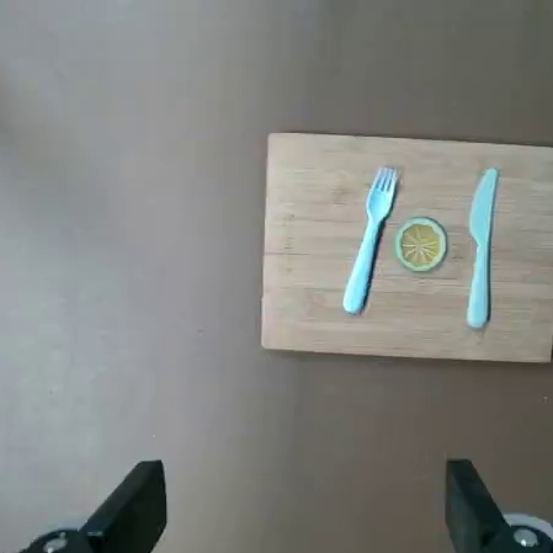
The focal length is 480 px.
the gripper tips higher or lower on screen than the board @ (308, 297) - lower
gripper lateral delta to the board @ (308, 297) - 24 mm to the left
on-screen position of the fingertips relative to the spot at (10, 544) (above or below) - above
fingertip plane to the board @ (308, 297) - 391 mm
